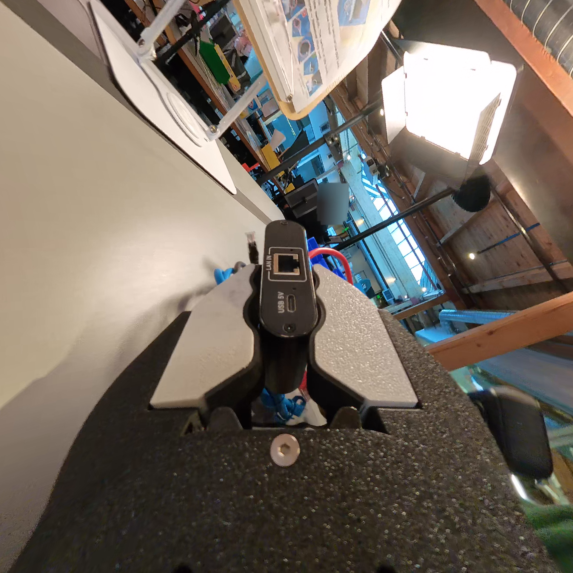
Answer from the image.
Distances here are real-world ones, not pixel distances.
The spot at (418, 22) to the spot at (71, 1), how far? 349.1 cm
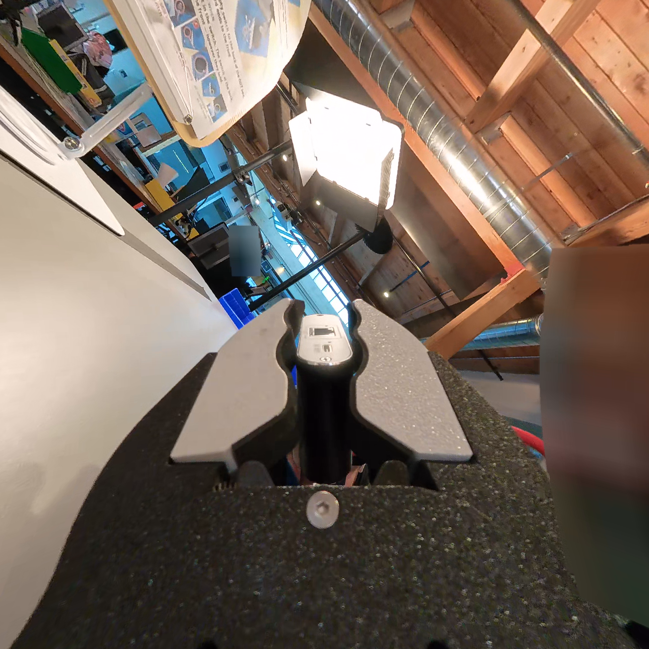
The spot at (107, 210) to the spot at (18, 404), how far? 35.0 cm
